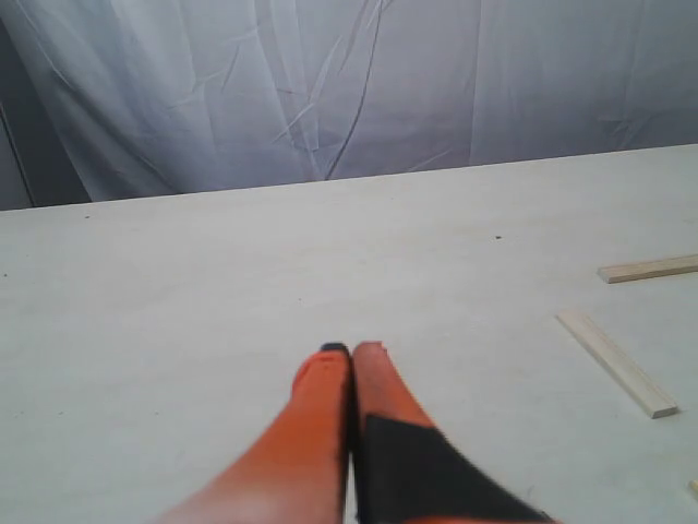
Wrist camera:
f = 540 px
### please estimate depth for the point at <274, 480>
6.7 centimeters or so.

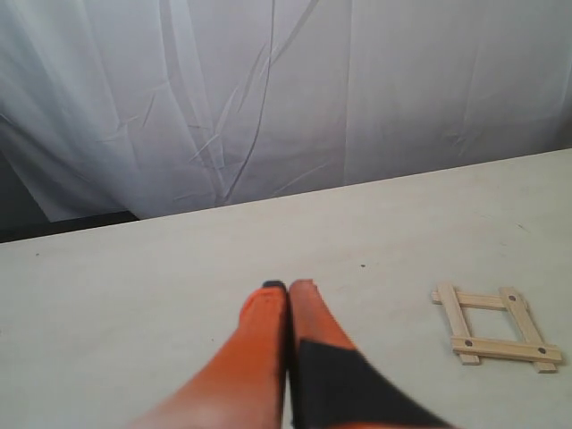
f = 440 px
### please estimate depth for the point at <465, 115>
88.6 centimeters or so.

